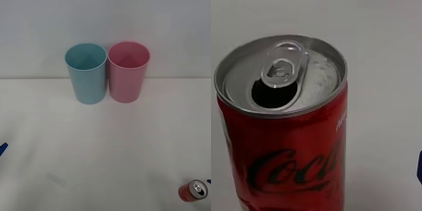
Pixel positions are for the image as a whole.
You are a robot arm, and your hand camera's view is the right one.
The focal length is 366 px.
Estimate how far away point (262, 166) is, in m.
0.139
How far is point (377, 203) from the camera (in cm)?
20.5
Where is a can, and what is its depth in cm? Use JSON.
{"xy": [285, 152], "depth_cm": 13.2}
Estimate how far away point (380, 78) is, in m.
0.298
